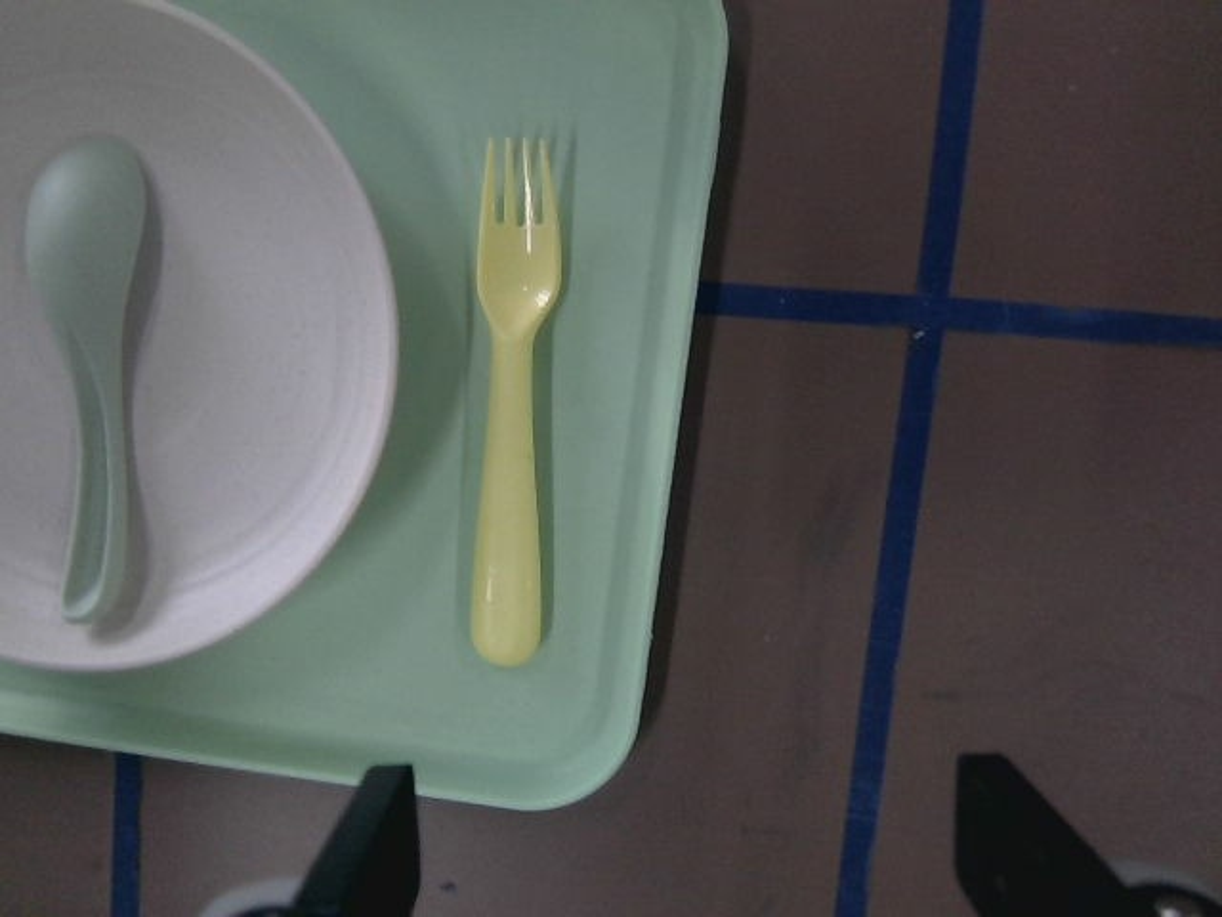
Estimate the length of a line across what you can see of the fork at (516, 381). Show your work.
Physical size ≈ 15.9 cm
Opposite edges: (513, 665), (519, 148)
Size in pixels = √((519 − 513)² + (665 − 148)²) = 517 px
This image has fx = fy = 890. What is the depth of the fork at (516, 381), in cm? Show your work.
Depth = focal length × physical size ÷ size in pixels = 890 × 15.9 ÷ 517 = 27.4 cm
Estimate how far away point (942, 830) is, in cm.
28.0
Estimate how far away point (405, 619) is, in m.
0.284
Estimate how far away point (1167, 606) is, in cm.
26.8
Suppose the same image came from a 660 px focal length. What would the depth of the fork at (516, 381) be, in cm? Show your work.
Depth = focal length × physical size ÷ size in pixels = 660 × 15.9 ÷ 517 = 20.3 cm
